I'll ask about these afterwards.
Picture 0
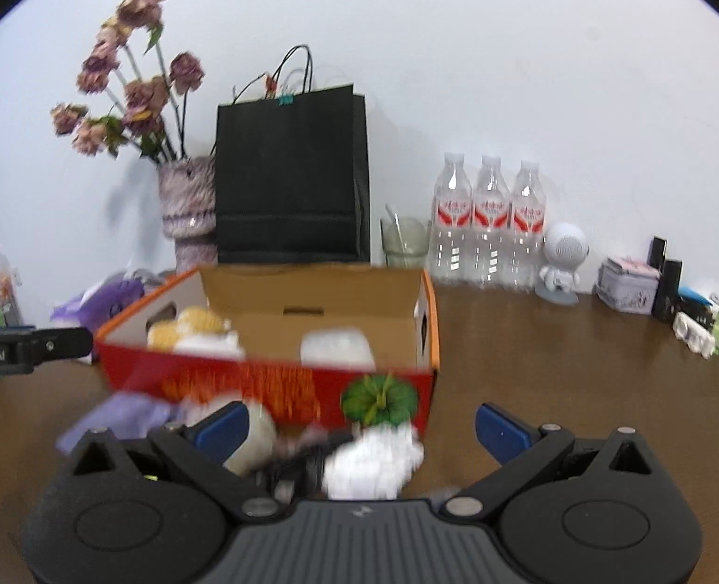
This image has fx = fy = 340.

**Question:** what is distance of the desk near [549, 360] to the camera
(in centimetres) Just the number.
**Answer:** 36.7

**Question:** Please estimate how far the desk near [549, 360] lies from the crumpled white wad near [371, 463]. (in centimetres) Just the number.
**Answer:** 27.3

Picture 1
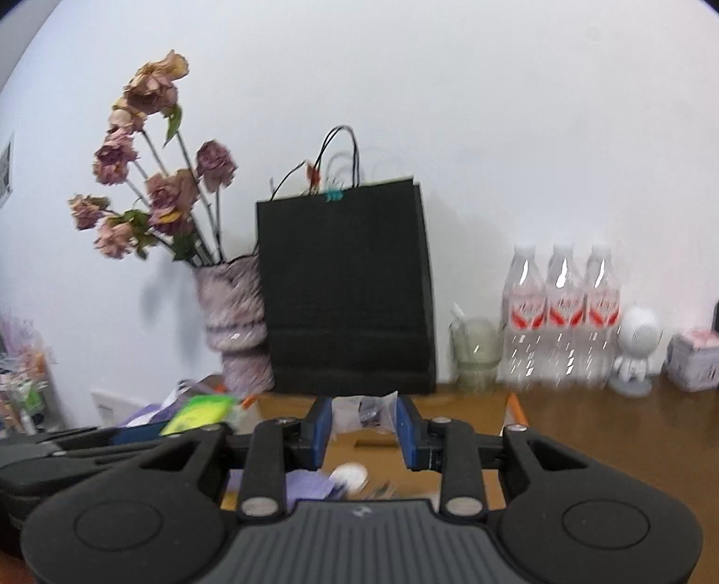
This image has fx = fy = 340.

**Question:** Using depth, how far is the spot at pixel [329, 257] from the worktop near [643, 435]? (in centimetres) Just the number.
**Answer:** 50.9

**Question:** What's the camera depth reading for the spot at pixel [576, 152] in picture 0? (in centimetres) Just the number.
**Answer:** 49.9

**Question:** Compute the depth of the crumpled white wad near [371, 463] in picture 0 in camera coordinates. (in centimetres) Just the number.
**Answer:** 20.7

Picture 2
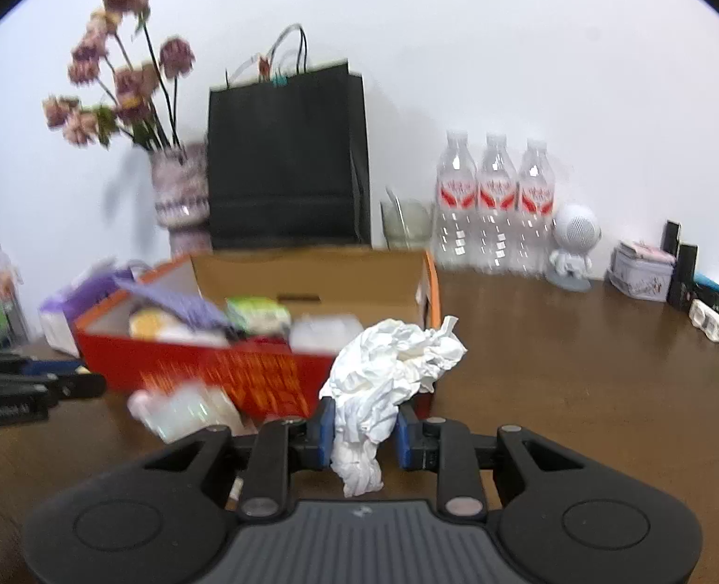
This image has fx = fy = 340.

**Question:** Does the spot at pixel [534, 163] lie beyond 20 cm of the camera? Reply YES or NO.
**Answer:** YES

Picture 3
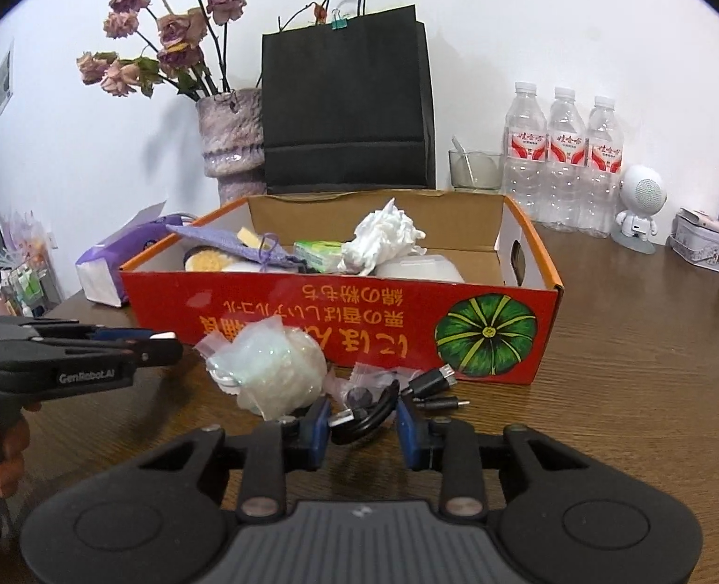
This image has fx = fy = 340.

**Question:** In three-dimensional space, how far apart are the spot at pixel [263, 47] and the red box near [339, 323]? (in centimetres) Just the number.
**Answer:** 49.0

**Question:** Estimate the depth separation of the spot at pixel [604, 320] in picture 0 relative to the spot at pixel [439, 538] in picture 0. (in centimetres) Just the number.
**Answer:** 41.9

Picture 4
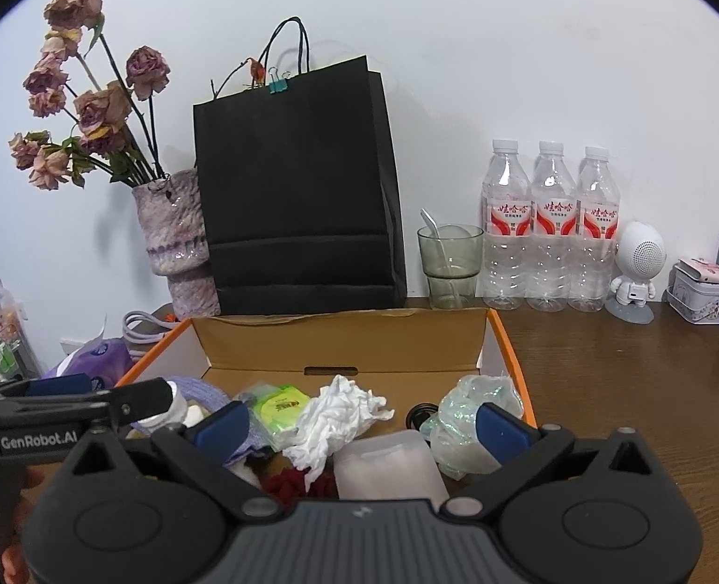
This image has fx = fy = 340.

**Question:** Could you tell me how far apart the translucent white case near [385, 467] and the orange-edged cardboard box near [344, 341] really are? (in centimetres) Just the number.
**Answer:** 16.7

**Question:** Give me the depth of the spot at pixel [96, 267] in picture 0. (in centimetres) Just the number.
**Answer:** 85.1

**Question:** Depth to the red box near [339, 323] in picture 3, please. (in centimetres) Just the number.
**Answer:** 21.2

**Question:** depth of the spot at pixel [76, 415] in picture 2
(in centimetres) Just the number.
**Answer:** 24.3

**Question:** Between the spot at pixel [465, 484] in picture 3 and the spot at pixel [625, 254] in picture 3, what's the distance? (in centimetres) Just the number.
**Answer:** 50.5

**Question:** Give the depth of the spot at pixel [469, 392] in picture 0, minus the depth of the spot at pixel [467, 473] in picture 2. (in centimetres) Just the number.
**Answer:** 25.5

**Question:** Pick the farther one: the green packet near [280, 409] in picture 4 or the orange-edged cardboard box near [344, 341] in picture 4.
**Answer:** orange-edged cardboard box

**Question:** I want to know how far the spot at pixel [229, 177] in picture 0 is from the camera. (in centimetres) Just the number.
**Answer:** 54.4

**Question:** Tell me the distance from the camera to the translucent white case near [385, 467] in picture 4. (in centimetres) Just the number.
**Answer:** 19.6

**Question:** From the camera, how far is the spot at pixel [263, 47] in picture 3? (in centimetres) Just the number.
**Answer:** 43.9

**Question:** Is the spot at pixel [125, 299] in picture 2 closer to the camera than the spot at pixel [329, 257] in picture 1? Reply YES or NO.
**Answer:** YES

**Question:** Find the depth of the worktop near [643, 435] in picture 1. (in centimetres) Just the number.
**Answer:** 31.7

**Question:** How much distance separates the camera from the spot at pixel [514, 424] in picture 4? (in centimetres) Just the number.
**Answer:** 10.0

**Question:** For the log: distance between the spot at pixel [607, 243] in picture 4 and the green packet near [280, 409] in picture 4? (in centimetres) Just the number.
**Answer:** 43.6

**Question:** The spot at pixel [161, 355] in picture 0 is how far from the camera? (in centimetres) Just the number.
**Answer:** 26.4

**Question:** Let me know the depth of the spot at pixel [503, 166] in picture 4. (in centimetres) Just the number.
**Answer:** 39.3

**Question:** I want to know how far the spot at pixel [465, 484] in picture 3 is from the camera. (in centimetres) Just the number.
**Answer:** 6.0

